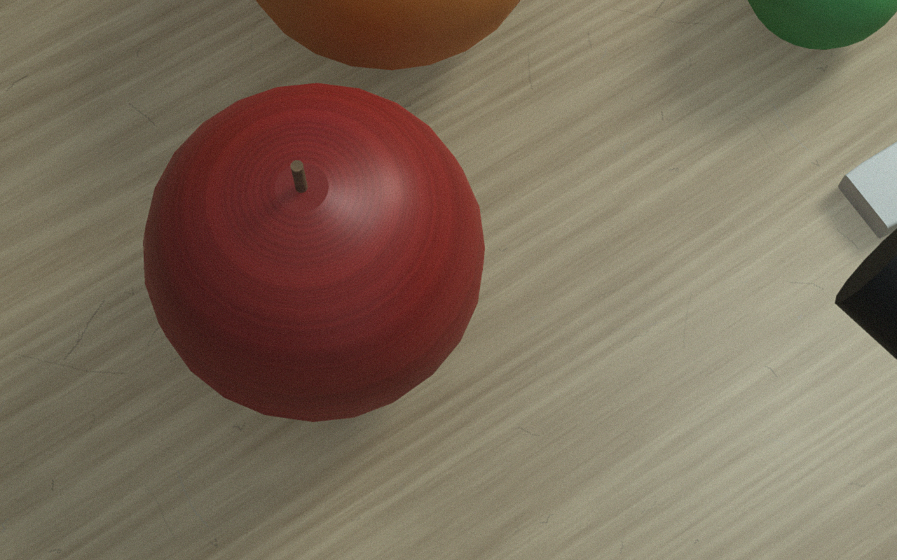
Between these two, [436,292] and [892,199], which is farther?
[892,199]

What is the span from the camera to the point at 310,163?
29.1 cm

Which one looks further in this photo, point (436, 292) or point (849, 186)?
point (849, 186)

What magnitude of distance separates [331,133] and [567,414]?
0.10 m

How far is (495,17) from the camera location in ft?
1.13

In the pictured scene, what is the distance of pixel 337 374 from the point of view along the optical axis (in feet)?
0.97

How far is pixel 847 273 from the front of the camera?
359 mm

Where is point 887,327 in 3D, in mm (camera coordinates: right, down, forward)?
(71, 8, 230)

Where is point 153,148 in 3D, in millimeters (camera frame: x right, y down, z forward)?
(-77, -34, 370)

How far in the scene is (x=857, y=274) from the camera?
9.50 inches

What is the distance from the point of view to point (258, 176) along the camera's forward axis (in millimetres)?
291

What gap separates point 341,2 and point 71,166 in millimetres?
91

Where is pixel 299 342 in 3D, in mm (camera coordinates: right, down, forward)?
(-30, 13, 289)

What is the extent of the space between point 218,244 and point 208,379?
0.115 ft

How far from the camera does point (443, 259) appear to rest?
0.30 m

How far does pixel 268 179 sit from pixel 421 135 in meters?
0.04

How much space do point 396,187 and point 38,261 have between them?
114 mm

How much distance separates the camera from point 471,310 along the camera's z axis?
31.6 cm

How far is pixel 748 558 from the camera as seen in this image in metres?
0.33

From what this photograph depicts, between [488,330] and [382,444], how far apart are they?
0.04 metres
